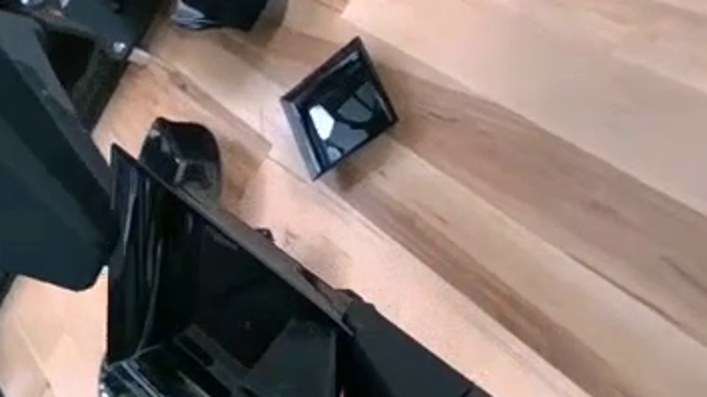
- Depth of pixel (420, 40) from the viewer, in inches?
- approximately 14.6 inches
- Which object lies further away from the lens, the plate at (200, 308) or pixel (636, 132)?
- pixel (636, 132)
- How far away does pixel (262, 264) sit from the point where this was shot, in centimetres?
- approximately 11.7 centimetres
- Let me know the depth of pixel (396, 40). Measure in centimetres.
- approximately 38.0 centimetres
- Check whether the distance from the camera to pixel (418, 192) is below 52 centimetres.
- yes
